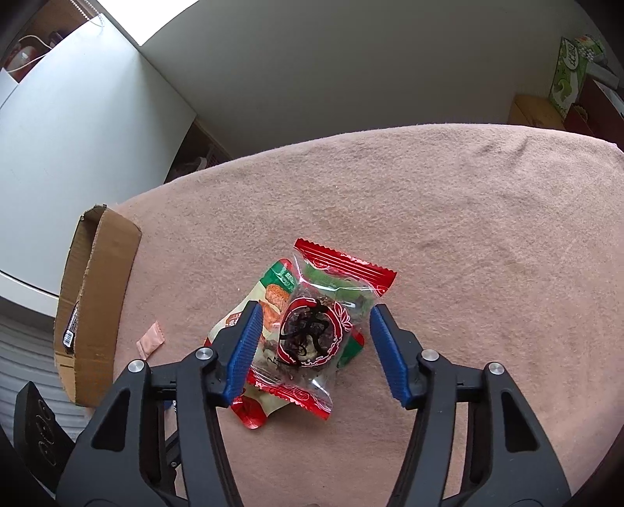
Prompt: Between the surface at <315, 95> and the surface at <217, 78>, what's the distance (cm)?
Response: about 28.2 cm

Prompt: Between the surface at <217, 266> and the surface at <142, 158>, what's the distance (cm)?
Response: about 50.4 cm

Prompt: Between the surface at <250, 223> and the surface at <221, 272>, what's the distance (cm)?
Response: about 4.5 cm

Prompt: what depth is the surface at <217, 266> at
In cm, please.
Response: about 18.2 cm

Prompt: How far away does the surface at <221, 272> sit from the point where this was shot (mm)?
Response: about 179 mm

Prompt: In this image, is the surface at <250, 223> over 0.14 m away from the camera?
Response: yes

